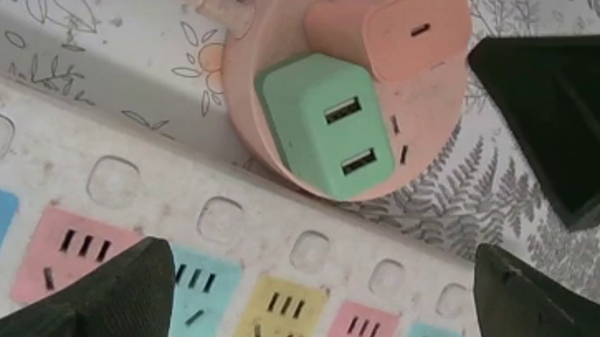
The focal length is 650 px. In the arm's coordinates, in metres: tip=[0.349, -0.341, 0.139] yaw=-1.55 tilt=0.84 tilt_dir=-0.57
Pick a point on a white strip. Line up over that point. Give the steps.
White strip: pixel (124, 189)
Spot straight below the gripper: (184, 179)
Offset right in the picture ≈ -0.020 m
Offset up in the picture ≈ -0.001 m
Picture right, in the arm's axes = (cos(yaw), sin(yaw)) = (cos(-1.55), sin(-1.55)) = (0.021, -1.000)
Picture up, in the arm's axes = (-sin(yaw), cos(yaw)) = (1.000, 0.021)
Move = offset right * picture right + offset up * picture up = -0.020 * (0.021, -1.000) + (-0.001) * (1.000, 0.021) = (-0.001, 0.020) m
Goal = tip + move = (0.349, -0.341) + (-0.001, 0.020) = (0.348, -0.321) m
Length of the move = sqrt((-0.001)^2 + 0.020^2) = 0.02002 m
Lined up before moving (within 0.02 m)? 0.02002 >= 0.02, so no
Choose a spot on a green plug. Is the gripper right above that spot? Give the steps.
Green plug: pixel (329, 123)
Spot straight below the gripper: (184, 179)
Offset right in the picture ≈ 0.032 m
Offset up in the picture ≈ 0.023 m
Picture right, in the arm's axes = (cos(yaw), sin(yaw)) = (cos(-1.55), sin(-1.55)) = (0.021, -1.000)
Picture up, in the arm's axes = (-sin(yaw), cos(yaw)) = (1.000, 0.021)
Move = offset right * picture right + offset up * picture up = 0.032 * (0.021, -1.000) + 0.023 * (1.000, 0.021) = (0.024, -0.032) m
Goal = tip + move = (0.349, -0.341) + (0.024, -0.032) = (0.373, -0.373) m
Length of the move = sqrt(0.024^2 + (-0.032)^2) = 0.040 m
Lined up (within 0.02 m)? 0.040 >= 0.02, so no
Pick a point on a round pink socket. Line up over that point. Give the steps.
Round pink socket: pixel (263, 38)
Spot straight below the gripper: (184, 179)
Offset right in the picture ≈ 0.031 m
Offset up in the picture ≈ 0.048 m
Picture right, in the arm's axes = (cos(yaw), sin(yaw)) = (cos(-1.55), sin(-1.55)) = (0.021, -1.000)
Picture up, in the arm's axes = (-sin(yaw), cos(yaw)) = (1.000, 0.021)
Move = offset right * picture right + offset up * picture up = 0.031 * (0.021, -1.000) + 0.048 * (1.000, 0.021) = (0.049, -0.030) m
Goal = tip + move = (0.349, -0.341) + (0.049, -0.030) = (0.398, -0.371) m
Length of the move = sqrt(0.049^2 + (-0.030)^2) = 0.057 m
Lined up before moving (within 0.02 m)? 0.057 >= 0.02, so no
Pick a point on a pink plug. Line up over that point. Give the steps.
Pink plug: pixel (394, 25)
Spot straight below the gripper: (184, 179)
Offset right in the picture ≈ 0.056 m
Offset up in the picture ≈ 0.053 m
Picture right, in the arm's axes = (cos(yaw), sin(yaw)) = (cos(-1.55), sin(-1.55)) = (0.021, -1.000)
Picture up, in the arm's axes = (-sin(yaw), cos(yaw)) = (1.000, 0.021)
Move = offset right * picture right + offset up * picture up = 0.056 * (0.021, -1.000) + 0.053 * (1.000, 0.021) = (0.054, -0.055) m
Goal = tip + move = (0.349, -0.341) + (0.054, -0.055) = (0.403, -0.396) m
Length of the move = sqrt(0.054^2 + (-0.055)^2) = 0.077 m
Lined up before moving (within 0.02 m)? 0.077 >= 0.02, so no
